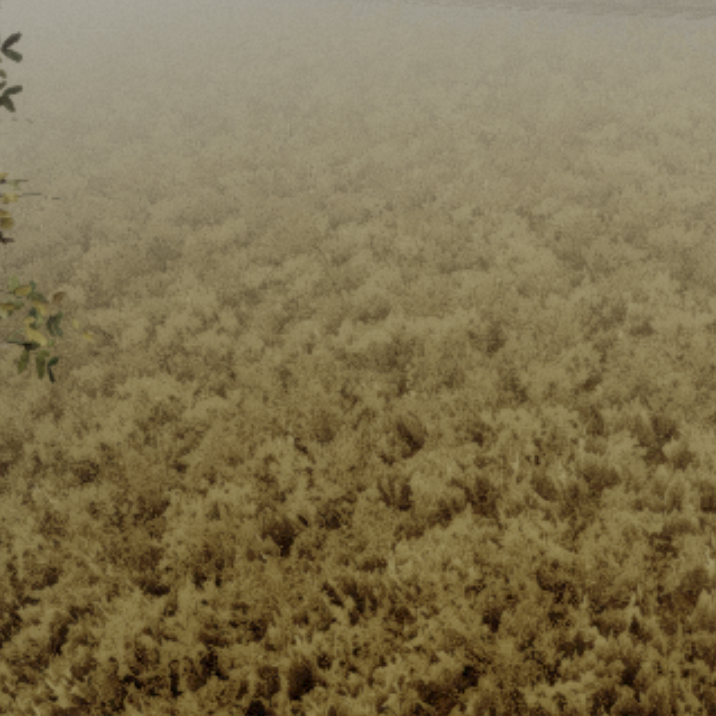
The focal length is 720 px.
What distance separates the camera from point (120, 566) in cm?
620

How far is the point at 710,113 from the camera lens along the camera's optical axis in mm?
12345

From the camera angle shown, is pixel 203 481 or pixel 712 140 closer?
pixel 203 481

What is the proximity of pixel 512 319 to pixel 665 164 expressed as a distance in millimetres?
5142

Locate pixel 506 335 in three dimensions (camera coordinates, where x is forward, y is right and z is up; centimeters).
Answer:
(789, 168, 25)

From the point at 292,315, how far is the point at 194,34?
81.1 feet

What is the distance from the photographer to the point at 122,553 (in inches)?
233

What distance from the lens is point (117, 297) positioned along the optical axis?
35.8 ft

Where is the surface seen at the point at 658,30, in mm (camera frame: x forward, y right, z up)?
(16588, 7264, 7877)

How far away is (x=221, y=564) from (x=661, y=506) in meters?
3.70

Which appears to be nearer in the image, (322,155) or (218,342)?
(218,342)

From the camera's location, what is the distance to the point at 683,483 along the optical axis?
549 cm

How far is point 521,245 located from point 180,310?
4508mm

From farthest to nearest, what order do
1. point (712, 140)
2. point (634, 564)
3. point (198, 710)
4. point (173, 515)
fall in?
point (712, 140) → point (173, 515) → point (634, 564) → point (198, 710)

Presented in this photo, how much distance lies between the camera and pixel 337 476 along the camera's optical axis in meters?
6.05

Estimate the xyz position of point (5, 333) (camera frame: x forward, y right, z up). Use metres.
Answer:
(10.57, -4.79, 0.34)

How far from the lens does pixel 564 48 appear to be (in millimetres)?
17736

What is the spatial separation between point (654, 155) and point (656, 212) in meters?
2.10

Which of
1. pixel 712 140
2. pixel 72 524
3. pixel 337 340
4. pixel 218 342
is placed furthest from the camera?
pixel 712 140

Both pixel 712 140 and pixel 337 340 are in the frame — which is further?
pixel 712 140

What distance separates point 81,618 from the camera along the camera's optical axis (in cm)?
620

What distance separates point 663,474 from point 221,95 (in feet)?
60.2

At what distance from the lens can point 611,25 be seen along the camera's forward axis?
61.2 feet
